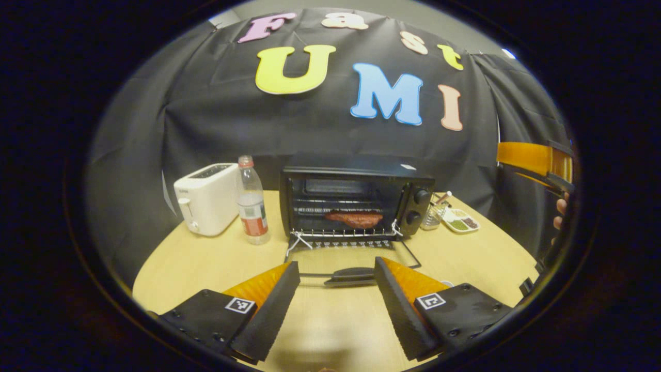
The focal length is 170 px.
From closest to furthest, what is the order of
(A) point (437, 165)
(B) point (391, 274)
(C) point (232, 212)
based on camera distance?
(B) point (391, 274), (C) point (232, 212), (A) point (437, 165)

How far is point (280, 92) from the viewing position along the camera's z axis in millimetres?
545

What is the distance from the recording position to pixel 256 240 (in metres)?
0.381

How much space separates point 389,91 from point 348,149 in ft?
1.222

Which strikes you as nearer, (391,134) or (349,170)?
(349,170)

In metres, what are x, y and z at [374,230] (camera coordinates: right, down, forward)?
(0.112, 0.120, 0.402)

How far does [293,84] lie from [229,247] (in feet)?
2.302

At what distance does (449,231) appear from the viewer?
44.3cm

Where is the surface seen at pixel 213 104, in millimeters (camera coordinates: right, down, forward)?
(-522, -429, 503)

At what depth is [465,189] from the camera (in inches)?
32.06

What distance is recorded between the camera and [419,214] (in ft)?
1.237

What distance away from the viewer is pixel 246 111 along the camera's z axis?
55.6 centimetres

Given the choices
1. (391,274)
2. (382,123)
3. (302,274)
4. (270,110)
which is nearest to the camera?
(391,274)

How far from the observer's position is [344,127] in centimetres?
64.2

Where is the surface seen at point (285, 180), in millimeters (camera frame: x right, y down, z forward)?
(-93, -22, 335)

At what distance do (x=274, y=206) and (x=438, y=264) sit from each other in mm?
581

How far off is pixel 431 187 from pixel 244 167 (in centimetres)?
43.9

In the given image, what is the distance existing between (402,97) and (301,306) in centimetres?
90.0

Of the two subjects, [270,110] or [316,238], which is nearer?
[316,238]

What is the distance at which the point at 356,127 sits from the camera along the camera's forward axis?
2.117 ft

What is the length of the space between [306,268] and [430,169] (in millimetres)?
773

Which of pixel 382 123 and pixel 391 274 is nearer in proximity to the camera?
pixel 391 274

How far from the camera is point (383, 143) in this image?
67.8 centimetres
